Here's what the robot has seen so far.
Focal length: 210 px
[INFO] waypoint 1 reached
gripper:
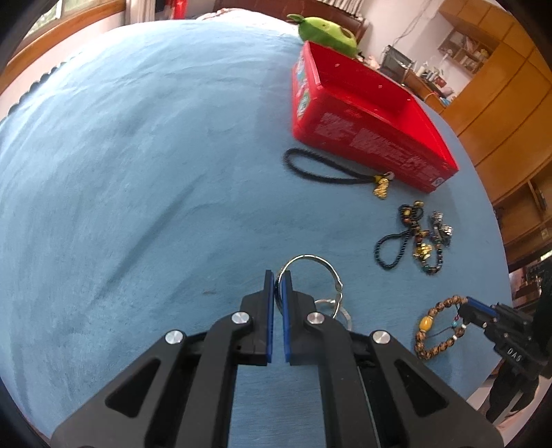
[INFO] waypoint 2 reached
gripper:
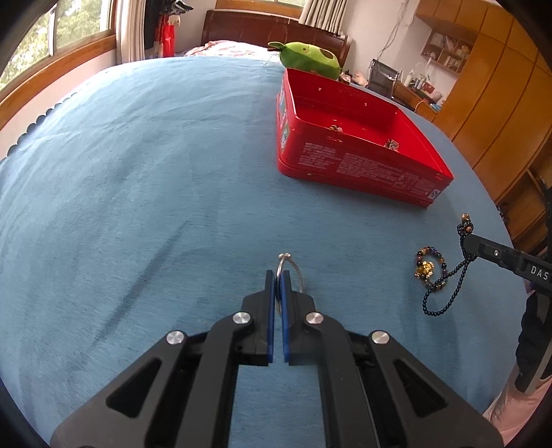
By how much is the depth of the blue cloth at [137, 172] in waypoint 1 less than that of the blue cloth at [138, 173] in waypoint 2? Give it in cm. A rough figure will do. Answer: 4cm.
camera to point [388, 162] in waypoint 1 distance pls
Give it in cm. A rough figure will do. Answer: 23cm.
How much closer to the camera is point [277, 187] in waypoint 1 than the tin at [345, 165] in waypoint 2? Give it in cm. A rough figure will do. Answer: 3cm.
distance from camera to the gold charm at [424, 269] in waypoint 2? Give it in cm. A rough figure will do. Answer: 20cm.
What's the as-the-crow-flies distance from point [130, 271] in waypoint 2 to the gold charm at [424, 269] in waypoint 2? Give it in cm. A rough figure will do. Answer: 29cm.
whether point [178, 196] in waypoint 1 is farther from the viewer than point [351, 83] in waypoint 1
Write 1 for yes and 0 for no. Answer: 0
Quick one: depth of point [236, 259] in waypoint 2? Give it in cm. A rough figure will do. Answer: 16cm.
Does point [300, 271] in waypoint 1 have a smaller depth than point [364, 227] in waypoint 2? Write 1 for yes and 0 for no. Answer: 1
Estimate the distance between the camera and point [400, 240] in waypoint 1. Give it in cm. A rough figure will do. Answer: 21cm.
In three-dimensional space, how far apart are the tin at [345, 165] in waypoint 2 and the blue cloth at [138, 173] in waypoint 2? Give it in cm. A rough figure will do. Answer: 22cm.
